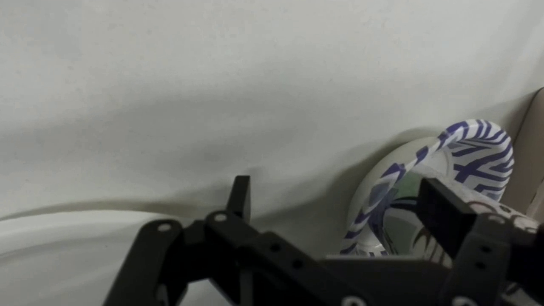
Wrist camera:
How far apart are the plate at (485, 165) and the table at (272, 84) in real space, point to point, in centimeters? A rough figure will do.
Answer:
17
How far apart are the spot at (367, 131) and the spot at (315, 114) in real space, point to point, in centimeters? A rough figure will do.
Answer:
4
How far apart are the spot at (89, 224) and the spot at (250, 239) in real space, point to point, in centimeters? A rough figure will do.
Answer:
8
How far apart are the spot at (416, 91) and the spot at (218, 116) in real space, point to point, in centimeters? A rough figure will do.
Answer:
13
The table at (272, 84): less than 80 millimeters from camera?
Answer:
No.
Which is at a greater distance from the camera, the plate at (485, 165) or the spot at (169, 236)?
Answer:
plate at (485, 165)
